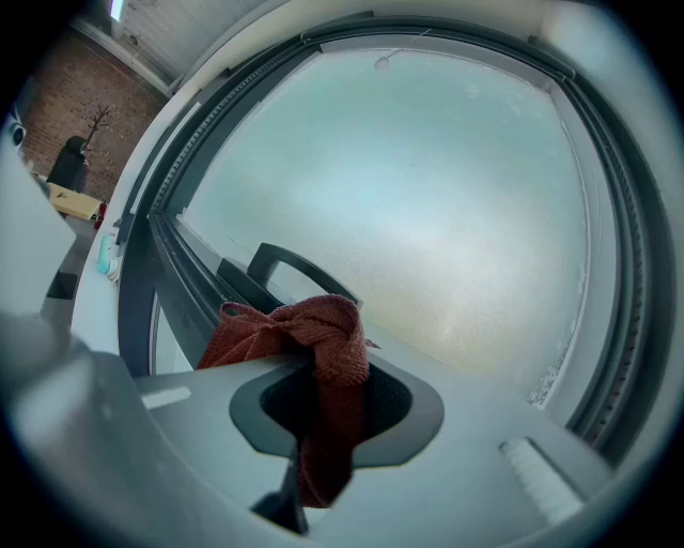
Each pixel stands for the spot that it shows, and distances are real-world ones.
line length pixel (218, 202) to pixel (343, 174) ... 257 millimeters.
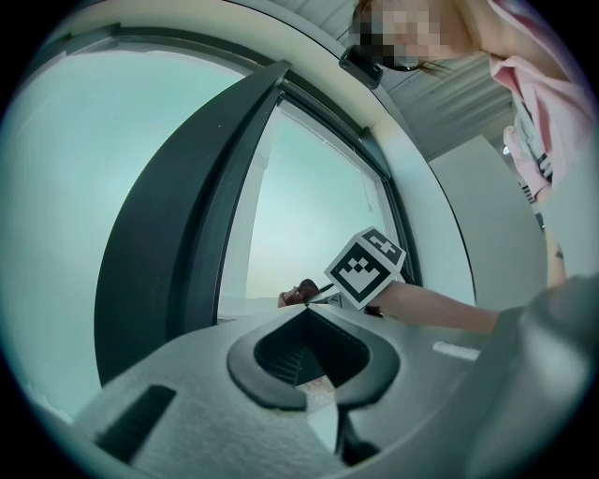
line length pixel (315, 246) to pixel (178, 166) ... 323 millimeters.
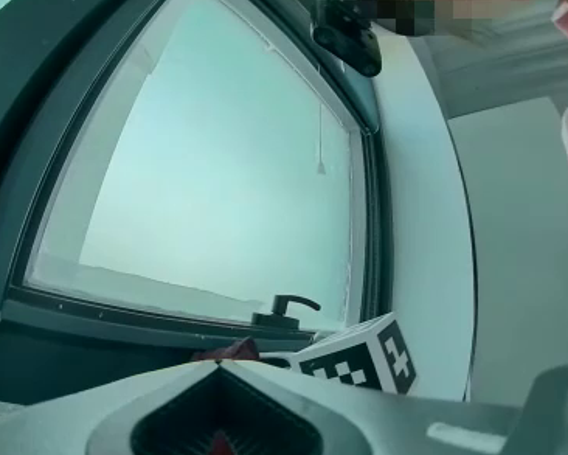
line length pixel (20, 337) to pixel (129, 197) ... 206 millimeters.
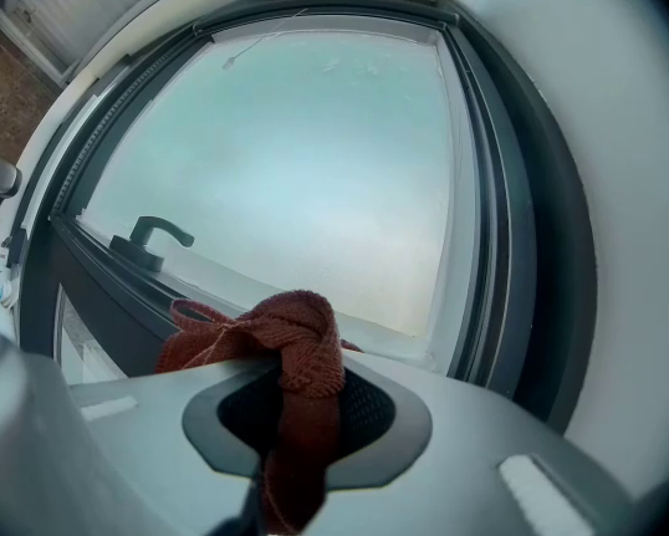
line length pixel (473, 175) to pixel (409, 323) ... 176 millimeters.
